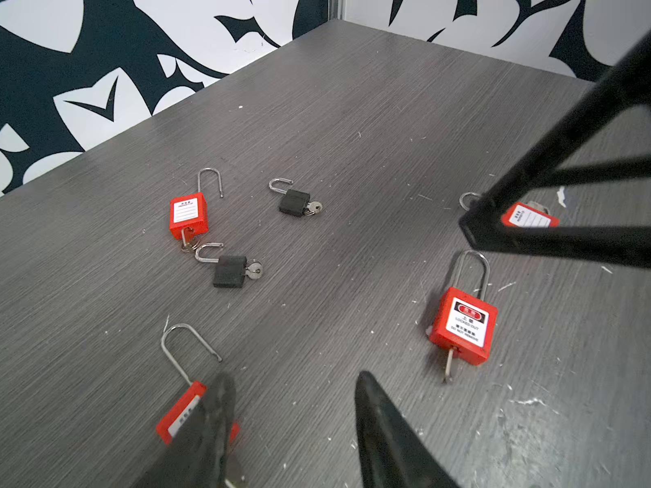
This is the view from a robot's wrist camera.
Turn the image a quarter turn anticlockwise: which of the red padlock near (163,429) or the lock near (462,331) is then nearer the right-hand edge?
the red padlock
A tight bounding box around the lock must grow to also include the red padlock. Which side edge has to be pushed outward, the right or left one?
left
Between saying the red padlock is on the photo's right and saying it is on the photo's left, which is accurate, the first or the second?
the second
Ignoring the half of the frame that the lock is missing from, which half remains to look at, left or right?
right
